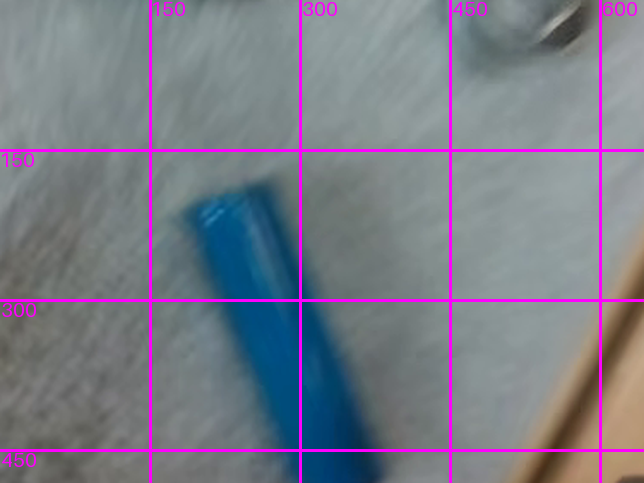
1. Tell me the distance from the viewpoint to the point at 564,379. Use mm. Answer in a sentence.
As far as I can tell, the point at 564,379 is 228 millimetres from the camera.
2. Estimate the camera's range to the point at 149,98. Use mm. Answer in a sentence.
Relative to the camera, the point at 149,98 sits at a depth of 216 millimetres.
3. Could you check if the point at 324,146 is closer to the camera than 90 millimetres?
No
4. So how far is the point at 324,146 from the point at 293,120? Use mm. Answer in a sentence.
Between the point at 324,146 and the point at 293,120, the distance is 8 millimetres.
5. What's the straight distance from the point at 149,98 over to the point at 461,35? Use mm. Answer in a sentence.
The point at 149,98 and the point at 461,35 are 68 millimetres apart.
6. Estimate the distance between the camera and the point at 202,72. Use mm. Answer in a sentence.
In camera coordinates, the point at 202,72 has a depth of 218 millimetres.
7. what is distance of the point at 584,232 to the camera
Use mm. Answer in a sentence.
Looking through the camera, the point at 584,232 is about 229 millimetres away.
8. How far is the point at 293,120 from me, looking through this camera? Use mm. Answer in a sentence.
The camera sees the point at 293,120 at a depth of 220 millimetres.
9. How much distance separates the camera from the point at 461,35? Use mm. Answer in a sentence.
The point at 461,35 has a depth from the camera of 226 millimetres.
